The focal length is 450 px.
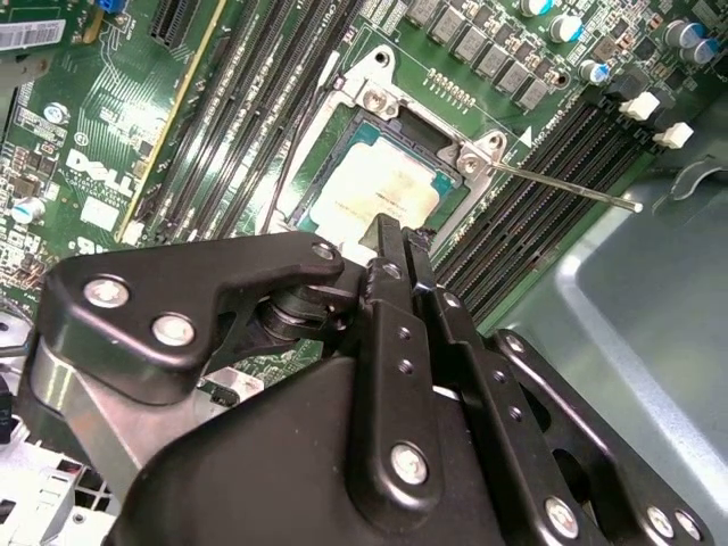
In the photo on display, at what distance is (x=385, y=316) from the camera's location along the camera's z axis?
0.10m

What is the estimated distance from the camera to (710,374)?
13.7 cm

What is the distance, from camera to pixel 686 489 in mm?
126

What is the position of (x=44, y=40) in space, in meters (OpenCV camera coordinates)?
(-0.089, -0.065, 0.125)

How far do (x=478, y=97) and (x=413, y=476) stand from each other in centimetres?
15.0

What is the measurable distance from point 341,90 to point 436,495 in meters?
0.14

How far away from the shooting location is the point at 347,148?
174 mm

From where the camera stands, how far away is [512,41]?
0.16 meters

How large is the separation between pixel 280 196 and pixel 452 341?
10.9 centimetres

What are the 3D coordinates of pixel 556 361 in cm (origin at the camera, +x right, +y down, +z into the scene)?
(8.1, 3.8, 18.6)

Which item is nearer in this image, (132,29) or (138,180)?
(132,29)

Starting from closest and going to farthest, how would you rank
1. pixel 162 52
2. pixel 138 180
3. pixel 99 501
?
pixel 162 52 < pixel 138 180 < pixel 99 501

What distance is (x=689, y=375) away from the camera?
14.2 centimetres

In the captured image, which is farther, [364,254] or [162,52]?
[162,52]

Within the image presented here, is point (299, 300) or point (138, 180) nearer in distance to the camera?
point (299, 300)

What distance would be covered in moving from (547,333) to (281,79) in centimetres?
15.3

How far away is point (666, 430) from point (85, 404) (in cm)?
15.6

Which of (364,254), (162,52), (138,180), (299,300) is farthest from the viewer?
(138,180)

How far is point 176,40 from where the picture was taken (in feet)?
0.50

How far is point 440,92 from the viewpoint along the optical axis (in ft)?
0.56

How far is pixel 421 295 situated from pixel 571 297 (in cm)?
10.0

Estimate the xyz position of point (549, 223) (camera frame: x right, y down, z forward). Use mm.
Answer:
(83, -21, 199)

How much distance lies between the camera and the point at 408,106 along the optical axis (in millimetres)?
166
